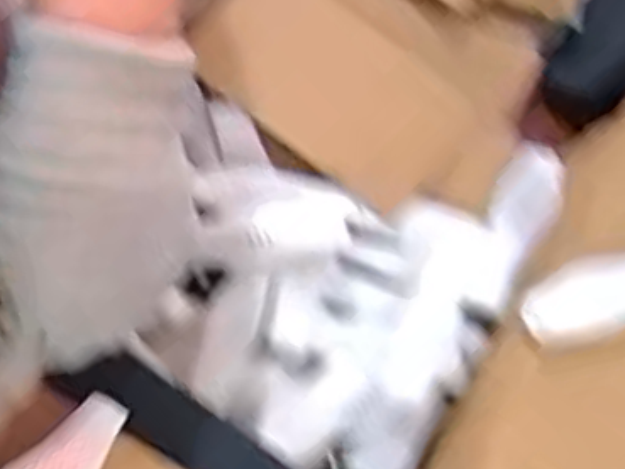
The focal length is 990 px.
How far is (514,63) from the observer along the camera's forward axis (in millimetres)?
540

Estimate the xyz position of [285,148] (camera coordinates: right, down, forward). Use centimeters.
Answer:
(-1.5, -4.4, 51.6)

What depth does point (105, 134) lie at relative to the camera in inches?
11.61

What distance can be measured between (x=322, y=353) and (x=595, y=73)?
205 mm

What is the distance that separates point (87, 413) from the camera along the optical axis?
339 mm

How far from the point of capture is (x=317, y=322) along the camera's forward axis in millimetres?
513

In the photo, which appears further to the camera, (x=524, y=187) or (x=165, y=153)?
(x=524, y=187)

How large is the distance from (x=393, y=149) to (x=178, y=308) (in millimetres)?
139

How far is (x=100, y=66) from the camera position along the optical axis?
29.1cm

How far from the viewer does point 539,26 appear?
557 millimetres

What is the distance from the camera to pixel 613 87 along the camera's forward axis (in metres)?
0.554

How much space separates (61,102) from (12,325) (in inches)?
2.73

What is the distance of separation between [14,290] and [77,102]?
0.060 metres

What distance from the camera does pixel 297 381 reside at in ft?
1.584

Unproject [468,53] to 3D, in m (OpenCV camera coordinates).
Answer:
(0.077, -0.094, 0.543)

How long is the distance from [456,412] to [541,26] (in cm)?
20.6

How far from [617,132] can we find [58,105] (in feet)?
1.079

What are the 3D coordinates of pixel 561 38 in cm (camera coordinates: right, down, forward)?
(12.5, -10.2, 55.8)

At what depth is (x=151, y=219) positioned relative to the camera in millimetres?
307

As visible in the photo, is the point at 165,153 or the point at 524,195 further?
the point at 524,195
